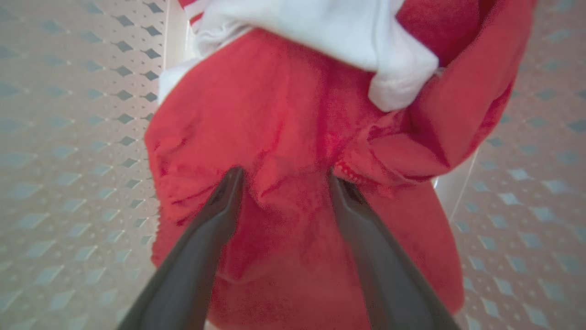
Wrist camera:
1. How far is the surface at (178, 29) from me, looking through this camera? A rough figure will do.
14 cm.
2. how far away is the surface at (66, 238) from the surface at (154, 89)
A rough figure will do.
9 cm.
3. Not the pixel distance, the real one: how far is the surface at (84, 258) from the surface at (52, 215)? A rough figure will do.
3 cm.
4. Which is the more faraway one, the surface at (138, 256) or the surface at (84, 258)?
The surface at (138, 256).
